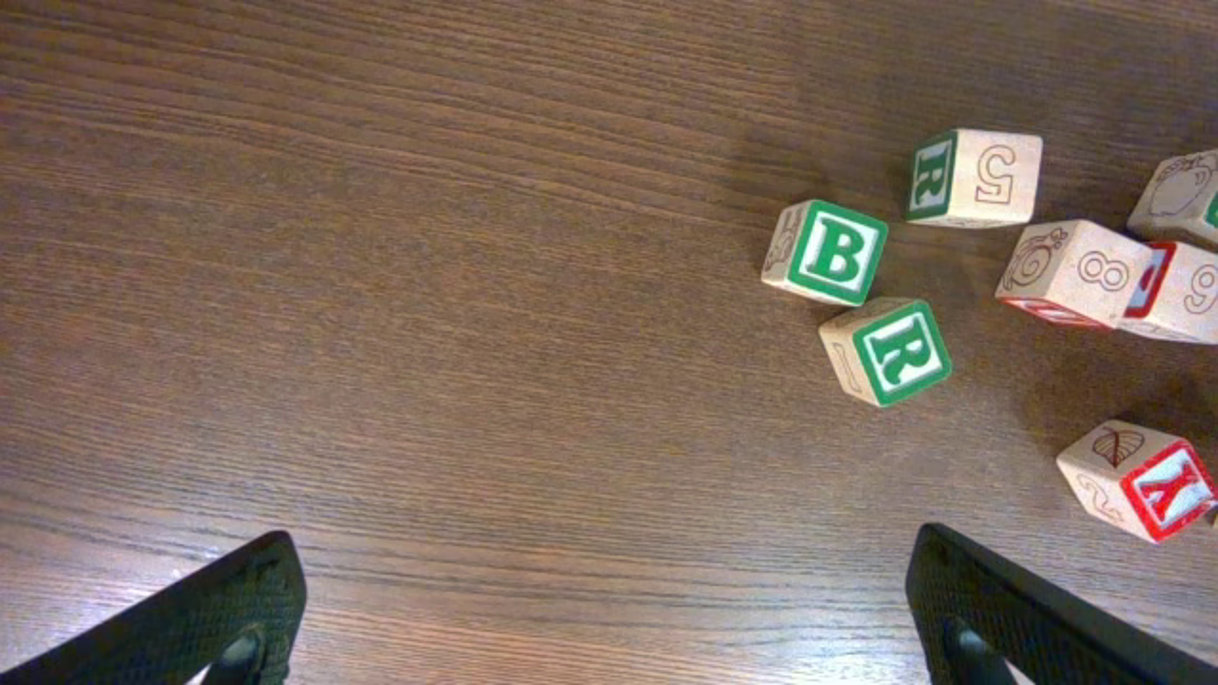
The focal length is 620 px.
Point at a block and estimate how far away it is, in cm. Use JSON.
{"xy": [975, 164], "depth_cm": 21.1}
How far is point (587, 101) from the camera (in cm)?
23.4
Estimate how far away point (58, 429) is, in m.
0.24
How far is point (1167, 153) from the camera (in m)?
0.25
